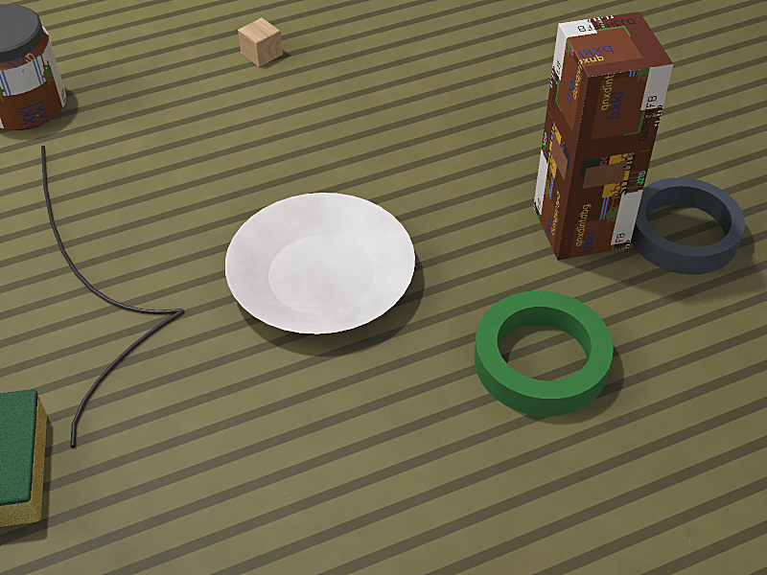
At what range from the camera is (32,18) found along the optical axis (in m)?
1.038

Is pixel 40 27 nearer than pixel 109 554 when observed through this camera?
No

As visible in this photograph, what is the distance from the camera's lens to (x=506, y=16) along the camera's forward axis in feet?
3.935

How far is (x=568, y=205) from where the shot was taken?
35.71 inches

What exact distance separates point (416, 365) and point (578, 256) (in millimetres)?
190

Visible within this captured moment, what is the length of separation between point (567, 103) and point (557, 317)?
178 millimetres

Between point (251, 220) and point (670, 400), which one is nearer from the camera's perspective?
point (670, 400)

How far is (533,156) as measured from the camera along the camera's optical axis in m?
1.049

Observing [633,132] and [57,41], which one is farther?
[57,41]

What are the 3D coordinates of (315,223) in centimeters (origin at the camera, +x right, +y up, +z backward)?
(-6.2, 5.8, -98.0)

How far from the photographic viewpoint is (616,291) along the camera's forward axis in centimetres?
93.6

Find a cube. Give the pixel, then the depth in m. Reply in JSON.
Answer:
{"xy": [260, 42], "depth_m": 1.123}

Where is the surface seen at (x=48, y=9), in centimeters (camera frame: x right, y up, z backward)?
(-37.9, 31.5, -121.7)

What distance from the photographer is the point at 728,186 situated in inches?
40.15

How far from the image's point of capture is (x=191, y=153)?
105.6cm

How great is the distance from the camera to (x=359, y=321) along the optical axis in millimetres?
889

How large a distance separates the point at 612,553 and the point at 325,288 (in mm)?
329

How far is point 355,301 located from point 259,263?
95 mm
